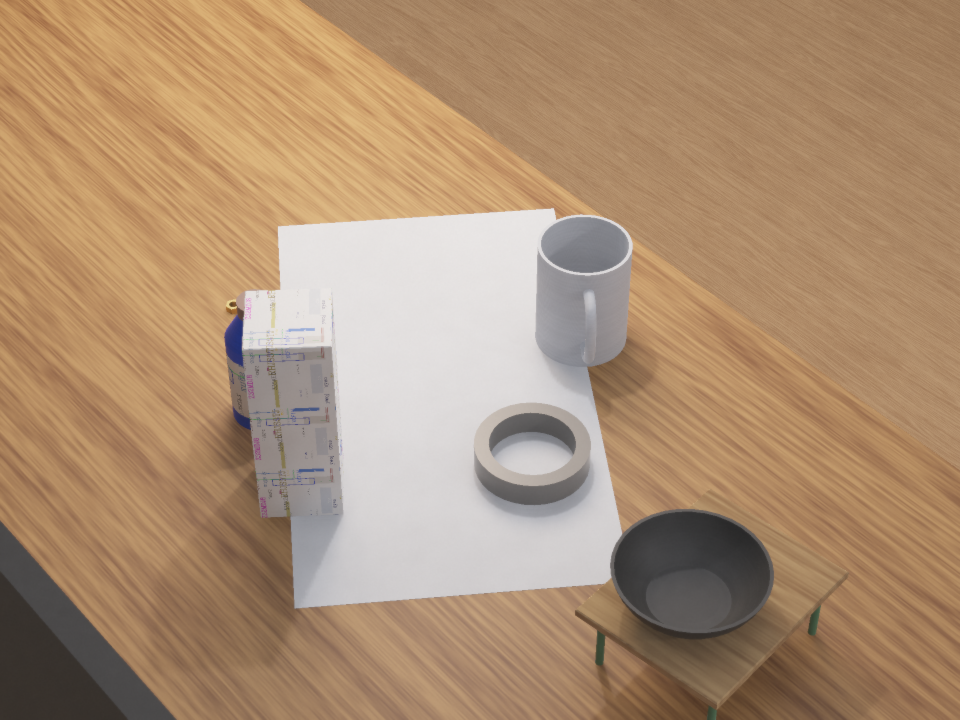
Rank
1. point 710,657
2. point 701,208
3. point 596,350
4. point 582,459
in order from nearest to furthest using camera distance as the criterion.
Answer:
point 710,657
point 582,459
point 596,350
point 701,208

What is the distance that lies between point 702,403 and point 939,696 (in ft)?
1.20

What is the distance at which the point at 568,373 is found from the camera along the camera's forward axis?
1801 millimetres

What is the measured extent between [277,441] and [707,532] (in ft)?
1.18

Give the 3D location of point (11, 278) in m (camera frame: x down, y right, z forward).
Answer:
(-0.079, -0.455, 1.901)

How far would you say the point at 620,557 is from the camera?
4.939 feet

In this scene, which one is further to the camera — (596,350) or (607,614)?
(596,350)

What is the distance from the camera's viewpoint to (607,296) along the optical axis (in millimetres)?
1755

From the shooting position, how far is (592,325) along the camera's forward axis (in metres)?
1.73

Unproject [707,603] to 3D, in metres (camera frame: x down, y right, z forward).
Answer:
(0.187, 0.175, 1.505)

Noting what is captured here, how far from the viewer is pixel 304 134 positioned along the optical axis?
2.07 meters

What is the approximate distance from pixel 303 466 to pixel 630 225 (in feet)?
4.76

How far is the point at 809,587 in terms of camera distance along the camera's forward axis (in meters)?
1.52

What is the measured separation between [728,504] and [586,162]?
1589mm

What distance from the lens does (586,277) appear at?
5.688 ft

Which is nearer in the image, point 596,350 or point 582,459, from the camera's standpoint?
point 582,459

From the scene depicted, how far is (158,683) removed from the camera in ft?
5.06
